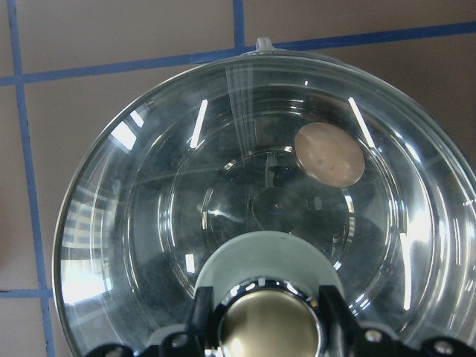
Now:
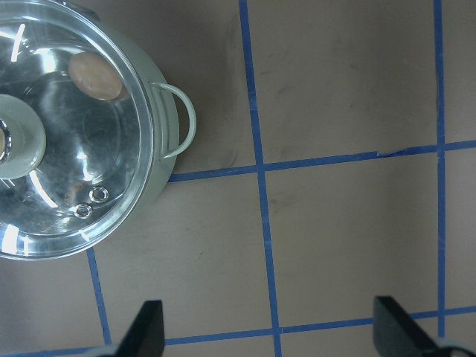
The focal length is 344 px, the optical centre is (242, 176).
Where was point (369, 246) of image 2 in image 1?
out of view
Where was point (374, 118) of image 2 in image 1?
out of view
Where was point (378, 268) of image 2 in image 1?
out of view
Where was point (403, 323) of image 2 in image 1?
on the gripper
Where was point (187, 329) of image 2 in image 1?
out of view
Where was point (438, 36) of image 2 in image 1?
out of view
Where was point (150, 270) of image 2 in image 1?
out of view
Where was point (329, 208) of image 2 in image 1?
out of view
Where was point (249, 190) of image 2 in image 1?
out of view
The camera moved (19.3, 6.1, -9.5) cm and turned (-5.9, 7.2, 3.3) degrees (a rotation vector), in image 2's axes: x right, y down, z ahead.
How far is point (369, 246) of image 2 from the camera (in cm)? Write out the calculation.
Match in image 1: out of view, so can't triangulate
Depth ≈ 46.9 cm
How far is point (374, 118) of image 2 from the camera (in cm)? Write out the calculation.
Match in image 1: out of view, so can't triangulate
Depth ≈ 43.9 cm
